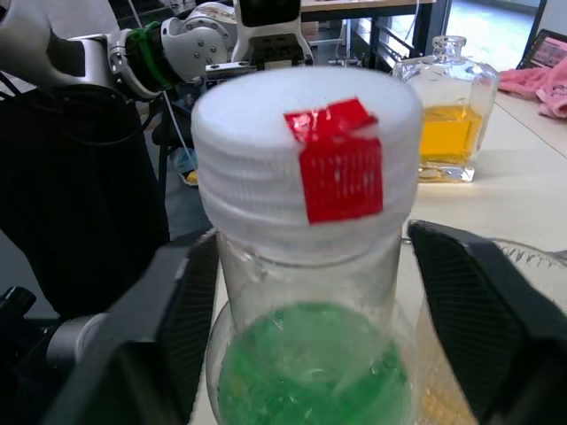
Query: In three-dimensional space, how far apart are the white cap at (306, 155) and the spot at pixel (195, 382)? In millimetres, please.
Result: 51
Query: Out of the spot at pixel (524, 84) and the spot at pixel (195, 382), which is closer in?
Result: spot at pixel (195, 382)
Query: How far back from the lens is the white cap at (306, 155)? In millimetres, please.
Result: 58
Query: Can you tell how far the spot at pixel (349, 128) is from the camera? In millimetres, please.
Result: 60
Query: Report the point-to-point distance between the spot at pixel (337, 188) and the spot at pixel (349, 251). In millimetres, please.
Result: 15
